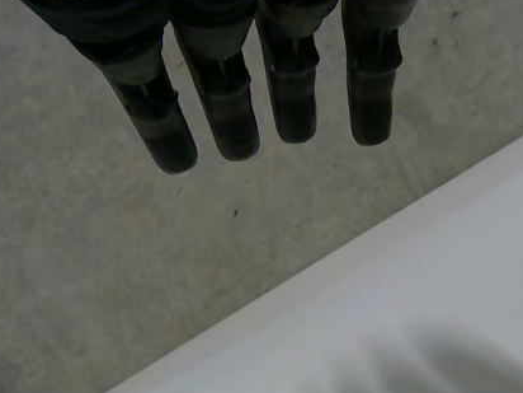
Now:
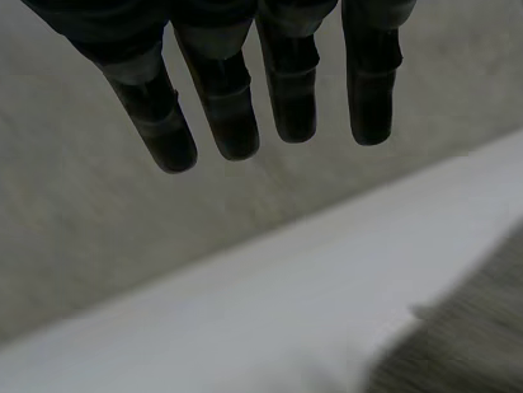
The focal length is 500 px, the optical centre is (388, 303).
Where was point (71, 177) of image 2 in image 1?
[235, 165]
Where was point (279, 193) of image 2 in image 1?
[430, 151]
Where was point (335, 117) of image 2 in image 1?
[480, 57]
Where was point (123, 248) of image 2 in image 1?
[287, 229]
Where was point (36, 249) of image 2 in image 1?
[213, 240]
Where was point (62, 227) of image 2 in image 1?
[233, 215]
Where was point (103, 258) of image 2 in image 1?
[271, 241]
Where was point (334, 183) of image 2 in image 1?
[486, 131]
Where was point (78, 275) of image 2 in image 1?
[251, 260]
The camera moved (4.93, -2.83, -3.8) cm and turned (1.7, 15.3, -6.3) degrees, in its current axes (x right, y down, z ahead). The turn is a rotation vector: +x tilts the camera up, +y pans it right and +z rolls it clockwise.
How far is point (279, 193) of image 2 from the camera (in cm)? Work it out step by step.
Same point in image 1: (430, 151)
Lens distortion: small
With the camera's turn undone = (430, 151) rotated by (-1.7, -15.3, 6.3) degrees = (312, 164)
Shift in x = 312 − 279 = 33 px
Pixels from centre = 312 − 388 = -76 px
Depth = (focal length × move right − pixels from centre × move ahead) ÷ shift = (500 × 4.93 − (-76) × (-3.8)) ÷ 33 = (2465 − 288.8) ÷ 33 = 2176.2 ÷ 33 = 65.9 cm
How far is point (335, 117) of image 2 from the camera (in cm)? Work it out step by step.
Same point in image 1: (480, 57)
Lens distortion: small
With the camera's turn undone = (480, 57) rotated by (-1.7, -15.3, 6.3) degrees = (370, 84)
Shift in x = 370 − 335 = 35 px
Pixels from centre = 370 − 388 = -18 px
Depth = (focal length × move right − pixels from centre × move ahead) ÷ shift = (500 × 4.93 − (-18) × (-3.8)) ÷ 35 = (2465 − 68.4) ÷ 35 = 2396.6 ÷ 35 = 68.5 cm
